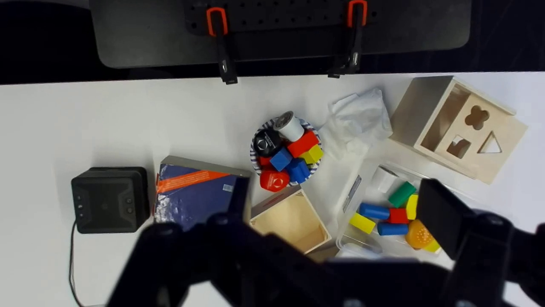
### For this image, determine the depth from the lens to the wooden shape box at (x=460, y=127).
Approx. 56.8 cm.

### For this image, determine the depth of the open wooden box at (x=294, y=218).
Approx. 72.1 cm.

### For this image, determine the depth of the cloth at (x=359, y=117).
Approx. 62.9 cm.

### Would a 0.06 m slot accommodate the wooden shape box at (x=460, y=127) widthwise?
No.

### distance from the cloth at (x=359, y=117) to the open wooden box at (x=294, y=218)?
Approx. 27.1 cm.

